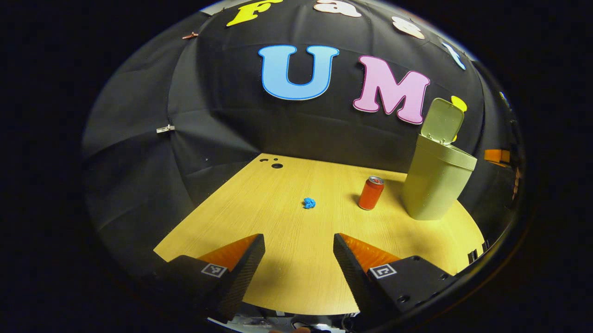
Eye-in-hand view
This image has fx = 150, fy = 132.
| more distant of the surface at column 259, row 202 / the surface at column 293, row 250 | The surface at column 259, row 202. |
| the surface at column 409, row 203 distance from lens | 40 cm. |
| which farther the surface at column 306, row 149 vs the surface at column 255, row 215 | The surface at column 306, row 149. |
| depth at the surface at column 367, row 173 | 68 cm. |
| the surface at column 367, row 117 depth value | 55 cm. |
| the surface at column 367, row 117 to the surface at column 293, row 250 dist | 62 cm. |
